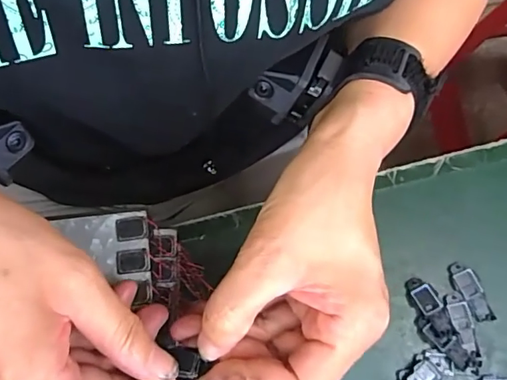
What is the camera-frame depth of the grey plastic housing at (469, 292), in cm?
31.9
